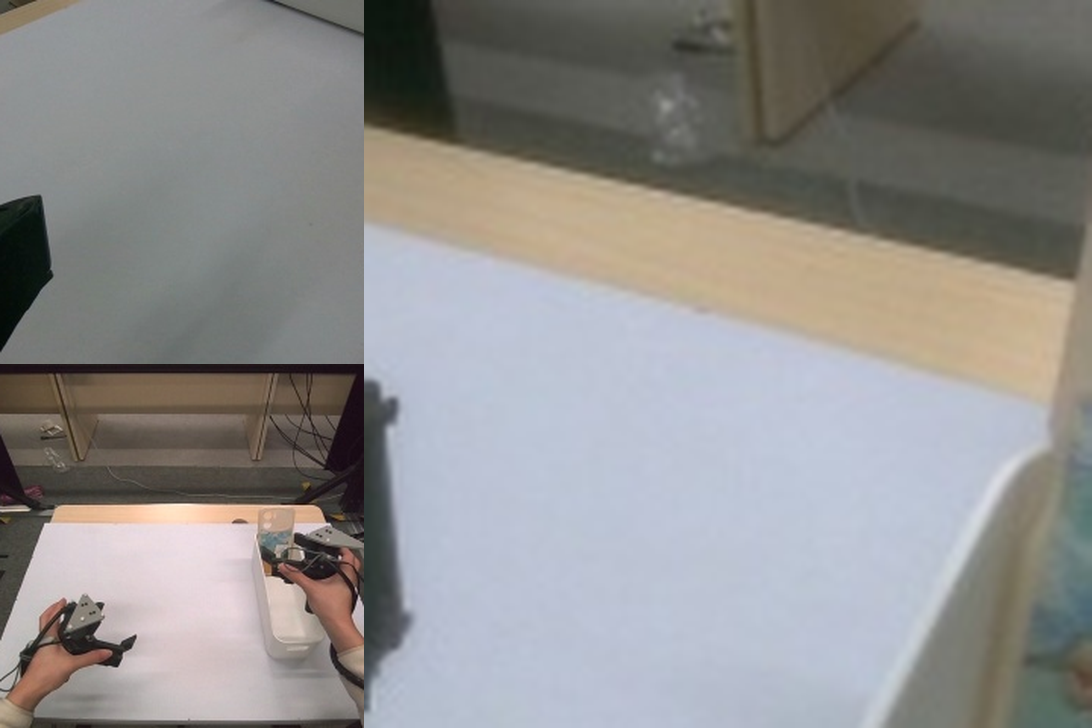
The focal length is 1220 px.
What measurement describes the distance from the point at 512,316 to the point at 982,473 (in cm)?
18.2

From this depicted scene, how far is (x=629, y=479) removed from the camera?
1.207 ft

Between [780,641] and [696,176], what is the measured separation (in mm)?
1587

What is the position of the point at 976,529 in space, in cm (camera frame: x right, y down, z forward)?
(4.1, 2.7, 19.9)

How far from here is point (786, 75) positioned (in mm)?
1902

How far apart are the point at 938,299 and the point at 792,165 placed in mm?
1435

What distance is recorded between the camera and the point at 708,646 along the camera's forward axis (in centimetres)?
31.2

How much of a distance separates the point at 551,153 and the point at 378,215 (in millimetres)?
1444

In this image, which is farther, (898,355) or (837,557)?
(898,355)

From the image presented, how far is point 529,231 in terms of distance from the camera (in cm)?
52.2

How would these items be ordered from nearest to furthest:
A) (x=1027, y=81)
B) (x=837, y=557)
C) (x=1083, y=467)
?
(x=1083, y=467)
(x=837, y=557)
(x=1027, y=81)

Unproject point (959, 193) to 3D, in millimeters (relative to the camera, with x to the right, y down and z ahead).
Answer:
(341, -250, 1768)

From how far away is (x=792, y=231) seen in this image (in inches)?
19.92

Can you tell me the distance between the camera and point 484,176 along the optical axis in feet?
1.865

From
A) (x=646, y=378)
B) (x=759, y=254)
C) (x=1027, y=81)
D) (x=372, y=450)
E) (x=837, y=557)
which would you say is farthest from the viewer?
(x=1027, y=81)

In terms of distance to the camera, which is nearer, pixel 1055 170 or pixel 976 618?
pixel 976 618

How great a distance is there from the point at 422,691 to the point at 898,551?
0.130 meters

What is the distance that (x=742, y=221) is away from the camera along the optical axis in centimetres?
51.8

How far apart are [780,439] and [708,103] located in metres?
1.751

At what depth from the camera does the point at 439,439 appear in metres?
0.390

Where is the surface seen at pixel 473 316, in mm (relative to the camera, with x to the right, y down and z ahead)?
(-91, -17, 444)

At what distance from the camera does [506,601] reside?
1.088 feet

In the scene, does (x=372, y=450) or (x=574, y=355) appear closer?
(x=372, y=450)
